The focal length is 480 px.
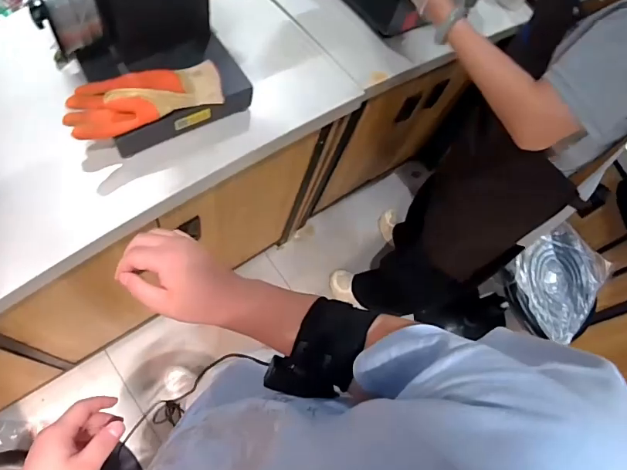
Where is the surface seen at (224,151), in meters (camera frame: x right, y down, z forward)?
(-0.148, -0.143, 0.789)

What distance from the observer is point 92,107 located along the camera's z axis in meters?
0.661

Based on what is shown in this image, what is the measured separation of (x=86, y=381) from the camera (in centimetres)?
127.5

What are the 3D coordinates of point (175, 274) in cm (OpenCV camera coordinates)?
(-12.6, 3.6, 42.3)

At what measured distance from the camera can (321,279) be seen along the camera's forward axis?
5.217 ft

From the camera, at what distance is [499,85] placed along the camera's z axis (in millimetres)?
561

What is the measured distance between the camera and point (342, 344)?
1.363 ft

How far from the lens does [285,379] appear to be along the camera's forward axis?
1.513 ft

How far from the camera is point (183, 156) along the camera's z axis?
75.6 cm

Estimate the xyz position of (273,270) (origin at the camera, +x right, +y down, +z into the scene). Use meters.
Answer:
(-0.132, 0.118, 1.570)

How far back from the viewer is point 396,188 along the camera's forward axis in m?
1.738

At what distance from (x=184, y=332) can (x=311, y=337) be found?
1.149 m

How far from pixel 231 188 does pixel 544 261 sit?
0.824 metres

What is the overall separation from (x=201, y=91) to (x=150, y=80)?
0.084 meters

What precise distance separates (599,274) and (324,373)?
1.066m

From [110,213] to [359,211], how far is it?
112.2 centimetres

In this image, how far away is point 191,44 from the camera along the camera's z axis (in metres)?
0.788
